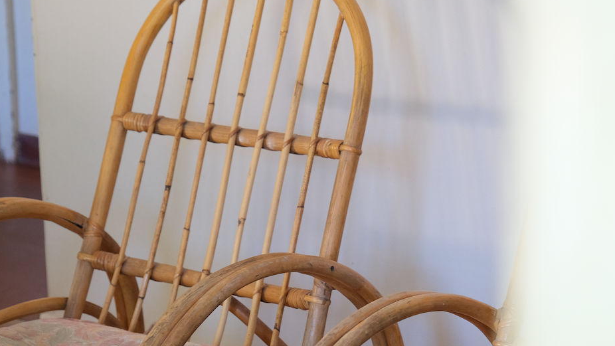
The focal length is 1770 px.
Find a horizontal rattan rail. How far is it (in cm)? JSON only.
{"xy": [189, 277], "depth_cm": 288.1}
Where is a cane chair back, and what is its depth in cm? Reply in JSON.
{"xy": [230, 127], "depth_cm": 295.5}
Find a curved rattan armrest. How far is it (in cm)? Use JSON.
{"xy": [178, 337], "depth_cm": 236.6}
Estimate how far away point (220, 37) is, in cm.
326.6
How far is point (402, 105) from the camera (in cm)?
308.5
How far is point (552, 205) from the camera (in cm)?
261.7
